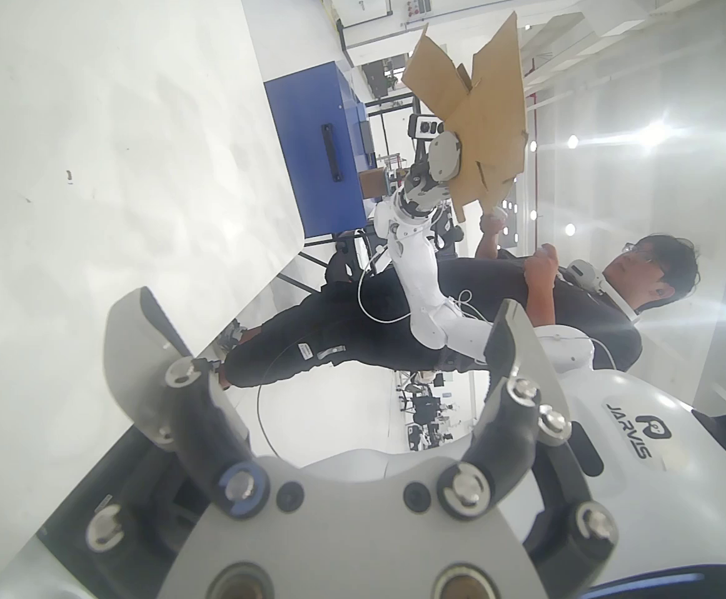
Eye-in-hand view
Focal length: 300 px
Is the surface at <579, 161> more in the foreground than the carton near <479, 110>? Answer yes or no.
no
